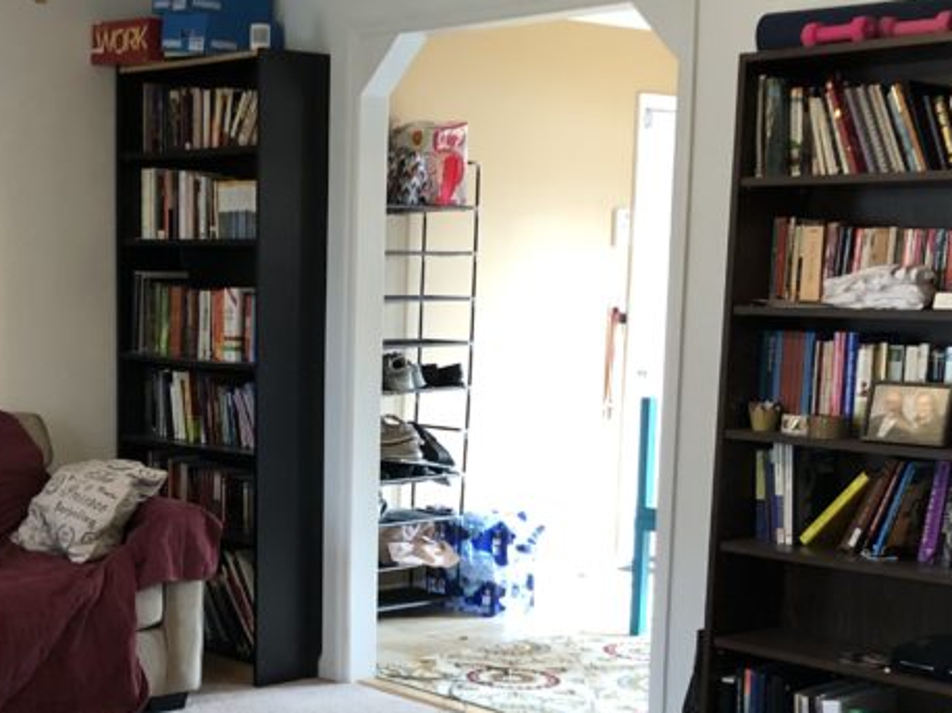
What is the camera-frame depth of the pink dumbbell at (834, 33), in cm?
369.1
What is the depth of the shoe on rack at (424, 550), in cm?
644.5
